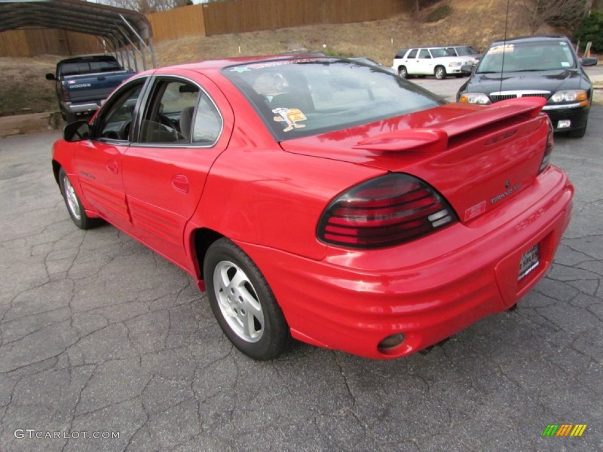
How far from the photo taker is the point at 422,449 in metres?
1.86

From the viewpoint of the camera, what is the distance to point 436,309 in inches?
67.6

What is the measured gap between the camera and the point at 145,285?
3.40 m

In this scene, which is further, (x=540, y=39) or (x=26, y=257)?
(x=540, y=39)

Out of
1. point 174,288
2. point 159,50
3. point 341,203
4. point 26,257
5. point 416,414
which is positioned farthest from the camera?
point 159,50

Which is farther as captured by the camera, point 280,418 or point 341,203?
point 280,418

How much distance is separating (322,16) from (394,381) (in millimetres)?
41616

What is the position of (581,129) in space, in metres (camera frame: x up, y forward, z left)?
(1.46, 6.61, -4.22)

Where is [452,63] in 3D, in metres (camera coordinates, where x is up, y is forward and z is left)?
(7.68, 20.78, -7.15)

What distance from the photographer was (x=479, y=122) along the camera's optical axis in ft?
6.37

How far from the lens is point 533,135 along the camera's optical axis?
7.35ft

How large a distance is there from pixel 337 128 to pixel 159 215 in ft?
4.20

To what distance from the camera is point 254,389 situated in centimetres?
227

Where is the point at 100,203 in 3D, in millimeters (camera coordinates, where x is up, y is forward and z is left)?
(193, 3742, 1714)

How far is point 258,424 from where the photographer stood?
2.06m

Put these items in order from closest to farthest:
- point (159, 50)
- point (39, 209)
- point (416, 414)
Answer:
point (416, 414)
point (39, 209)
point (159, 50)

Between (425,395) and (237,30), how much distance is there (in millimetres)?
38217

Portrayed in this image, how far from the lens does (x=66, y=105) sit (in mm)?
11828

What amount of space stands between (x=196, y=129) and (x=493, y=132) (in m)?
1.59

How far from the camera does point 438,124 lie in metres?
2.10

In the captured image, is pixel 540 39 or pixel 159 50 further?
pixel 159 50

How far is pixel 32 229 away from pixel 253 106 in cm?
377

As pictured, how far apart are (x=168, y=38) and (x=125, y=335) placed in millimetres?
38755
